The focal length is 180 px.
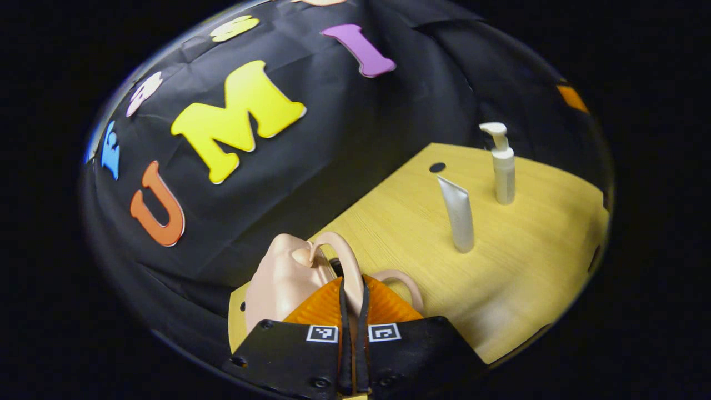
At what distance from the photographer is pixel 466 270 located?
0.718 feet

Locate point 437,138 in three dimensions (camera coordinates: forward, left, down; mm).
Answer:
(523, -287, -250)

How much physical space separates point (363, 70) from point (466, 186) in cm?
44.7

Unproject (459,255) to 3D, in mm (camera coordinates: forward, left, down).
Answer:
(249, -177, 103)

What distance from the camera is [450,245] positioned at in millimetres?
276

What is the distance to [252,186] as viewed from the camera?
39.9cm

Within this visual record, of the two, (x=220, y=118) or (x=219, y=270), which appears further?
(x=219, y=270)

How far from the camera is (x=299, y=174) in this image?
42.9cm

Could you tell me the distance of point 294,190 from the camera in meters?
0.44

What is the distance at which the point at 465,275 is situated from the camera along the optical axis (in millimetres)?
214

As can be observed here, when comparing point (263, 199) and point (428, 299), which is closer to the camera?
point (428, 299)

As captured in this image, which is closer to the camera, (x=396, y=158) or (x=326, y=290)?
(x=326, y=290)

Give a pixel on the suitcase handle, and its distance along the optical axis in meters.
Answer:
(345,261), 0.123 meters

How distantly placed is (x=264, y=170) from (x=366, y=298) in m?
0.41

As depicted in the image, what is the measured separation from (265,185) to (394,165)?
370 mm

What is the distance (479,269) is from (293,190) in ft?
1.48

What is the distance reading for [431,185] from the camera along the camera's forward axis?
436mm

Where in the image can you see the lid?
(277, 278)

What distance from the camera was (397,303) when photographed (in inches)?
3.52
